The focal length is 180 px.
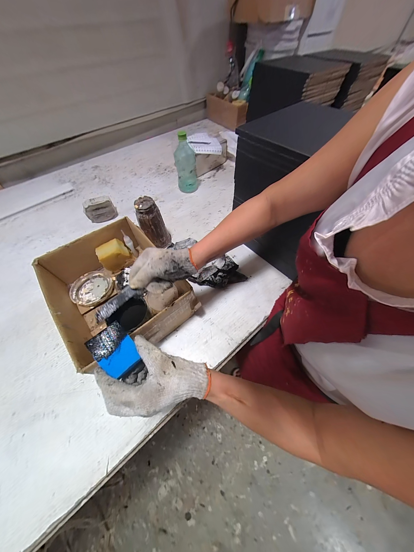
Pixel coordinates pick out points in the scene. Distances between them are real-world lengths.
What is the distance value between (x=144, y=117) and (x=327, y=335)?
137.4 cm

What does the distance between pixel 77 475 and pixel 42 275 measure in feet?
1.327

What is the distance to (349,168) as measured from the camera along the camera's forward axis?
0.215 m

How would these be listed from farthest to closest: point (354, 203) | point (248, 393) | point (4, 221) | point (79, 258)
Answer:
point (4, 221)
point (79, 258)
point (248, 393)
point (354, 203)

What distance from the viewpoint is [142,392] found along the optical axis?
22.9 centimetres

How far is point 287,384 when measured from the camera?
39.6 centimetres

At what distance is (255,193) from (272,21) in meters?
1.194

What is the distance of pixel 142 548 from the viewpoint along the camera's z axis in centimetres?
79.0

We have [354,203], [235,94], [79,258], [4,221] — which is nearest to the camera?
[354,203]

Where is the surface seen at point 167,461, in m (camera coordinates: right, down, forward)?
(-0.216, 1.007, 0.975)

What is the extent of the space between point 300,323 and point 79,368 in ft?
1.188

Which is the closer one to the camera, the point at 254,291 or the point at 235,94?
the point at 254,291

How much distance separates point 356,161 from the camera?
0.675 feet

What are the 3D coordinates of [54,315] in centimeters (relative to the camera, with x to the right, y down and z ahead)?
(-30.5, 7.8, 35.8)

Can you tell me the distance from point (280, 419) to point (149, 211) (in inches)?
20.50

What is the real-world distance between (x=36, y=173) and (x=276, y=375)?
4.548ft

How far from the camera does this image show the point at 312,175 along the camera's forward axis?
0.840 ft

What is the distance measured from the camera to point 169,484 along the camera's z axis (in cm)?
88.4

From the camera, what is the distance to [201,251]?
0.325 meters

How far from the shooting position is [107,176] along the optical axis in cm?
86.6

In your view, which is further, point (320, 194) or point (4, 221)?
point (4, 221)

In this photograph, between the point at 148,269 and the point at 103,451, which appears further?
the point at 103,451

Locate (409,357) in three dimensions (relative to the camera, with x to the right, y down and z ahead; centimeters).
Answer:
(15.3, 6.1, 13.6)
